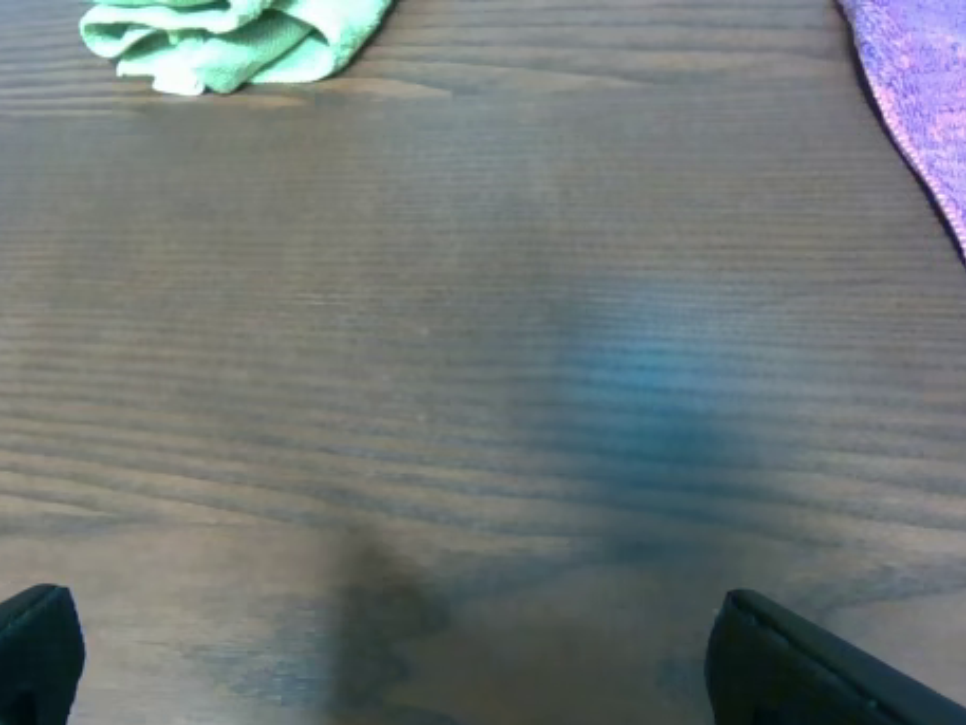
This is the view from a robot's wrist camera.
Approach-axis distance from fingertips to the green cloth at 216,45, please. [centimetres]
The gripper's remaining advance to be level with the green cloth at 216,45 is 24.5 centimetres.
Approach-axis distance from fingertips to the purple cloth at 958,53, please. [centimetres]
The gripper's remaining advance to be level with the purple cloth at 958,53 is 20.4 centimetres.
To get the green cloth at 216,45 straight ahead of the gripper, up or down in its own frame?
In the gripper's own frame, the vertical direction toward the green cloth at 216,45 is up.
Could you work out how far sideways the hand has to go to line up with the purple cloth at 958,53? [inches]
With respect to the gripper tips, the lateral displacement of the purple cloth at 958,53 is 8.2 inches to the right.
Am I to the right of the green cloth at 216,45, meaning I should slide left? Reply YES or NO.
YES
